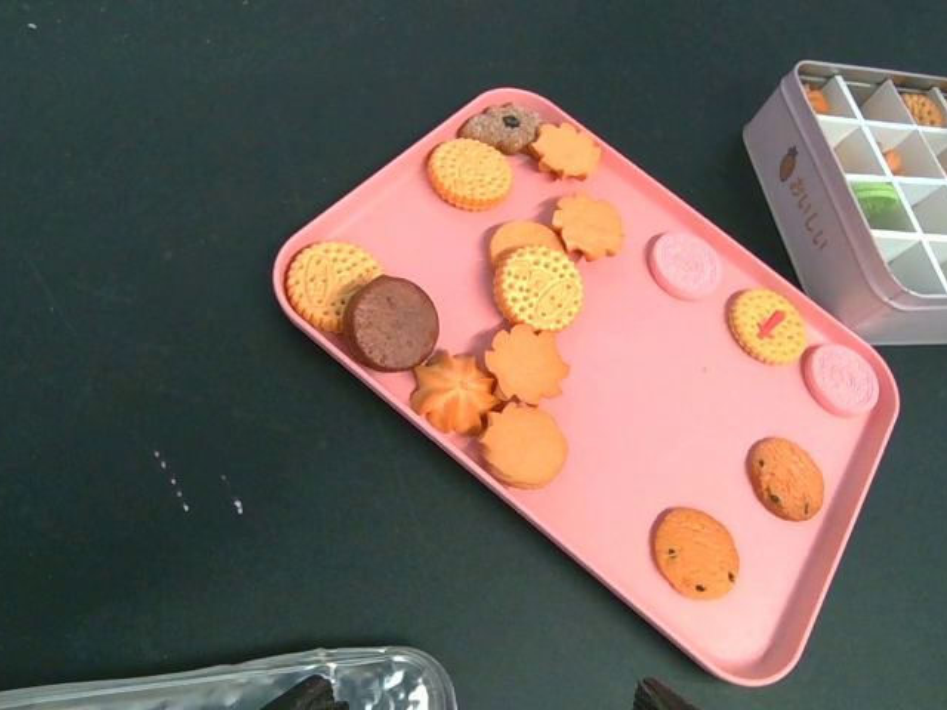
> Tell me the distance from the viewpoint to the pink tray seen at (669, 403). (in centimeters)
33.7 centimeters
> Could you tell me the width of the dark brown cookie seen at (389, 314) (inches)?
1.7 inches
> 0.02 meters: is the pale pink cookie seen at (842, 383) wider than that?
yes
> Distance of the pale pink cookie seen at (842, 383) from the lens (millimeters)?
364 millimeters
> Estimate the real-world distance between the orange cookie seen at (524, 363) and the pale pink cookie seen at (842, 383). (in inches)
7.6 inches
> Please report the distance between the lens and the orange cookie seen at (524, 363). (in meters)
0.311 meters
